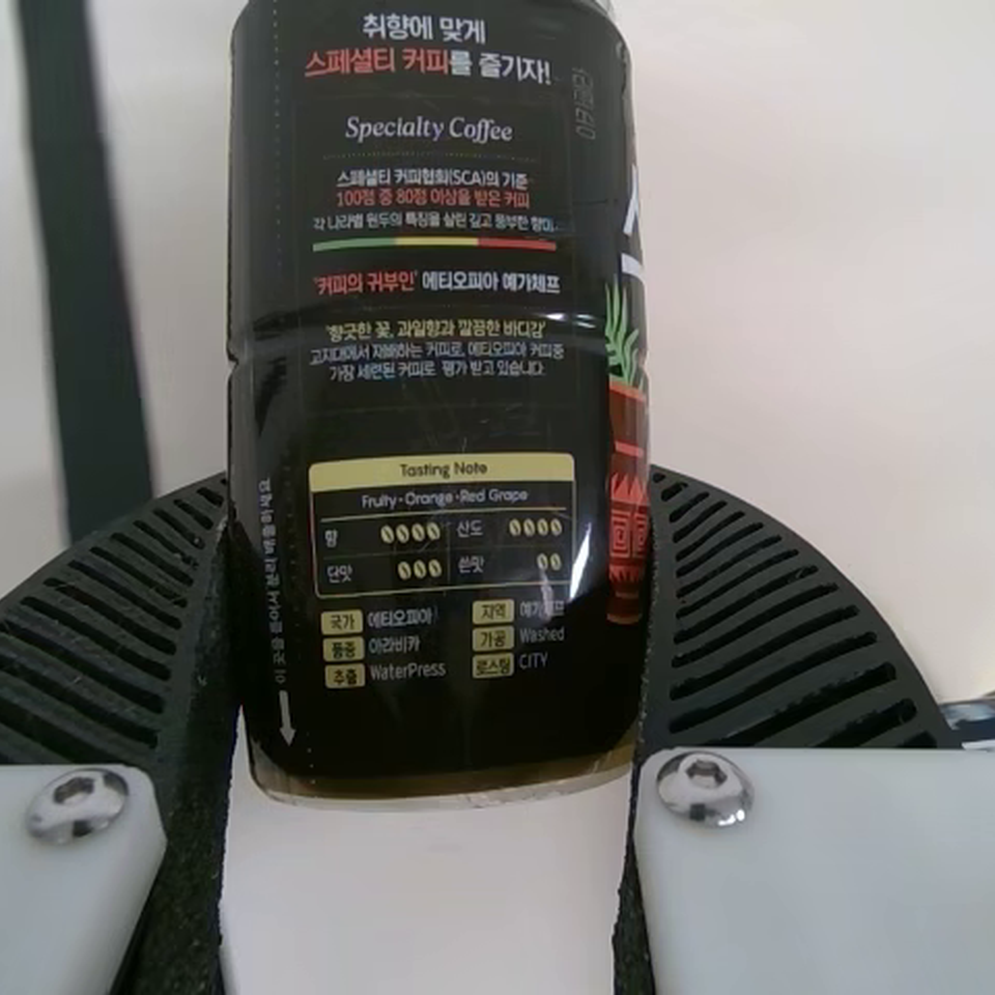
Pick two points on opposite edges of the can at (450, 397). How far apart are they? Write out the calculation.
True size ≈ 5.3 cm
Edge pixels: (231, 399), (646, 396)
Apparent size = sqrt((646 - 231)^2 + (399 - 396)^2) = 415 px
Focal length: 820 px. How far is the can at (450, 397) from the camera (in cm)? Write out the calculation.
Distance = focal length * true size / apparent size = 820 * 5.3 / 415 = 10.5 cm
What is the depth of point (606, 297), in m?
0.103
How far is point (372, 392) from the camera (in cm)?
9.5
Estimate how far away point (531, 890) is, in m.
0.163
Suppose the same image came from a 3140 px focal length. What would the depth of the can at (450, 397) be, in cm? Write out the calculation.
Distance = focal length * true size / apparent size = 3140 * 5.3 / 415 = 40.1 cm
